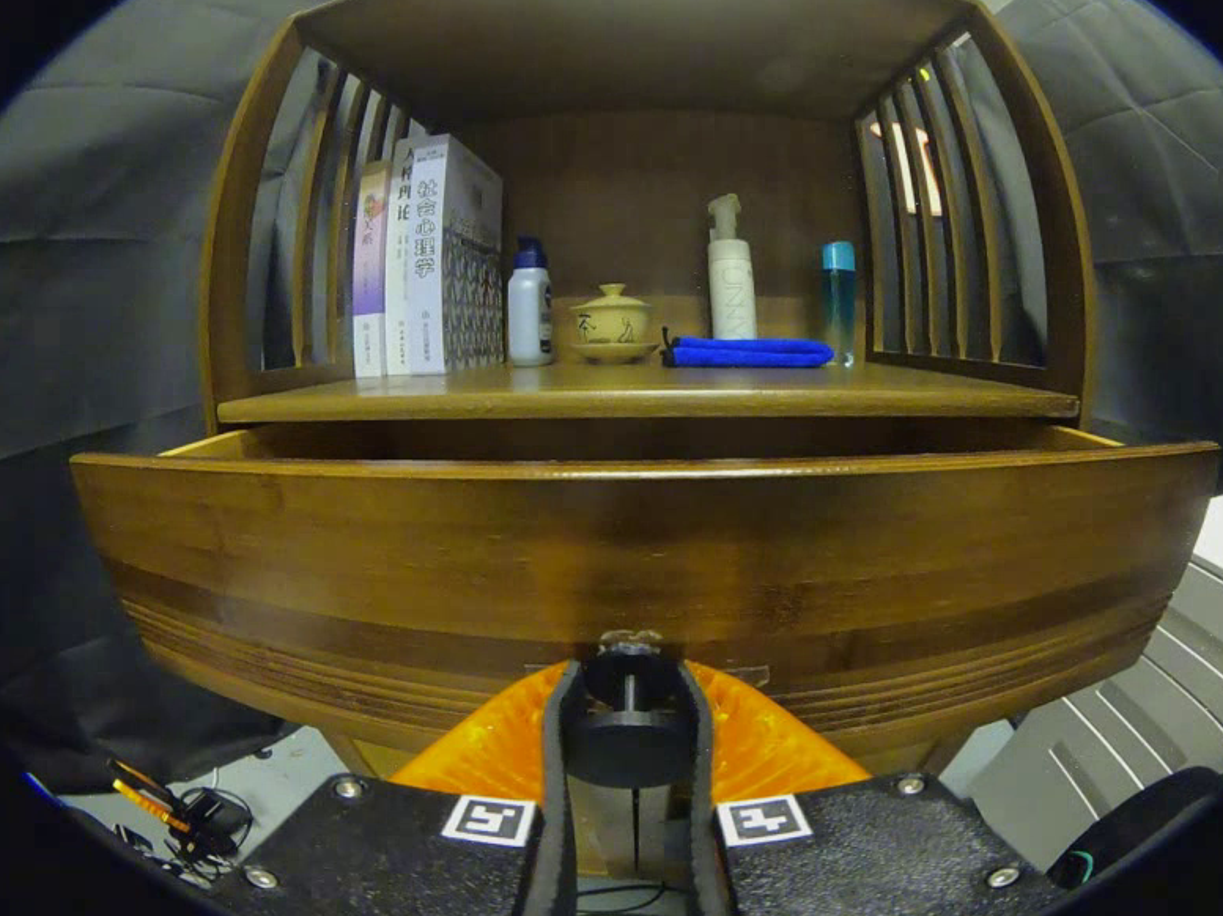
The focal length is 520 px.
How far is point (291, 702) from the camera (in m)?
0.153
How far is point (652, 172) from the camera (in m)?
0.515
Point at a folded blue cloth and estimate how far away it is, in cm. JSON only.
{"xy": [748, 353], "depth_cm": 40.6}
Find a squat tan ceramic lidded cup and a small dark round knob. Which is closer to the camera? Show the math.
Squat tan ceramic lidded cup: at (614, 323), depth ≈ 44.7 cm
Small dark round knob: at (627, 729), depth ≈ 10.6 cm
Compare the depths: 10.6 < 44.7
Closer to the camera: small dark round knob
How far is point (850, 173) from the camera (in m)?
0.498
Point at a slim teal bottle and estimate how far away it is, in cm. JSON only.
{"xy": [838, 295], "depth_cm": 45.6}
